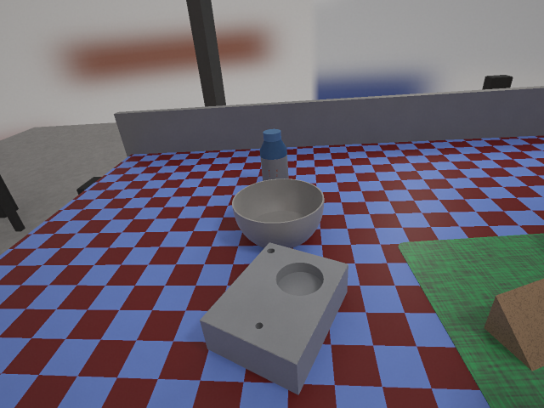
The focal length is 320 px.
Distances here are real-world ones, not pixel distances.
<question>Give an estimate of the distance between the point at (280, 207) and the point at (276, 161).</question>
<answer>roughly 88 mm</answer>
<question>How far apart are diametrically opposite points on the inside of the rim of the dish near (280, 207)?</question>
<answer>roughly 121 mm</answer>
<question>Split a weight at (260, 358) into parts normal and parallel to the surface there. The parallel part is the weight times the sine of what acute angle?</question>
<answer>roughly 90°</answer>
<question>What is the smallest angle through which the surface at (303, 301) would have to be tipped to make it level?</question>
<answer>roughly 0°</answer>
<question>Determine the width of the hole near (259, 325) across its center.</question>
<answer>roughly 7 mm</answer>
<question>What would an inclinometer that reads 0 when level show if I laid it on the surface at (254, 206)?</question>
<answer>roughly 68°</answer>
